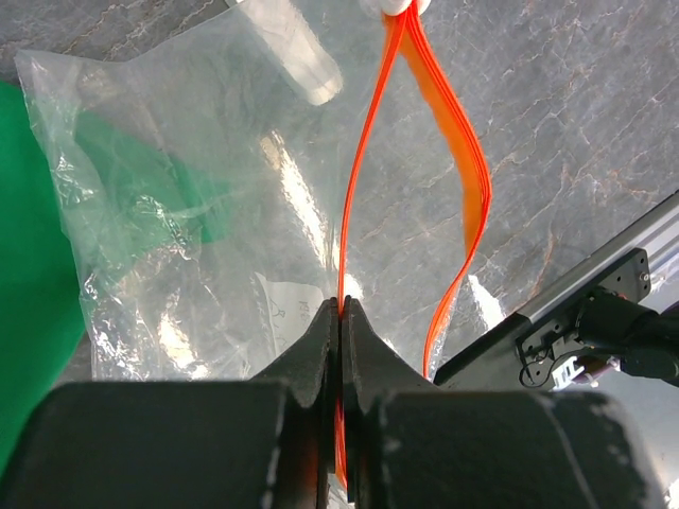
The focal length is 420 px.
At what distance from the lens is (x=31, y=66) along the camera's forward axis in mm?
232

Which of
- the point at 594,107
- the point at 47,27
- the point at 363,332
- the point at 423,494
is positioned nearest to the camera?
the point at 423,494

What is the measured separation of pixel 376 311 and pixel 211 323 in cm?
13.9

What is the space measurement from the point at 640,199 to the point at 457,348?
0.28m

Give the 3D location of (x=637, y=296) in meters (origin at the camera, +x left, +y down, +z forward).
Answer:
(-0.355, 0.049, 0.502)

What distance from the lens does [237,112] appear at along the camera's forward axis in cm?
28.1

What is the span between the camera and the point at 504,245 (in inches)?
16.04

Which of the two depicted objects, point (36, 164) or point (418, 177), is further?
point (418, 177)

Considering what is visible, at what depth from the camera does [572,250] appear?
0.45m

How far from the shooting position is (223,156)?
28.5 cm

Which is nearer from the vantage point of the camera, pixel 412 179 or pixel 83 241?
pixel 83 241

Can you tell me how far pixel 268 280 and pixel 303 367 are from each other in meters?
0.24

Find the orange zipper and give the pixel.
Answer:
(472, 180)

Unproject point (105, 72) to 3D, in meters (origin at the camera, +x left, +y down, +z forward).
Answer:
(0.144, -0.110, 0.246)

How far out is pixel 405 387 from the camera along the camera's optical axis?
0.08 m

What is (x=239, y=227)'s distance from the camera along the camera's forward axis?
30.3cm

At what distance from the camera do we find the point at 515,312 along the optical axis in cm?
44.1

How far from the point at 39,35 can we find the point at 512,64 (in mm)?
341
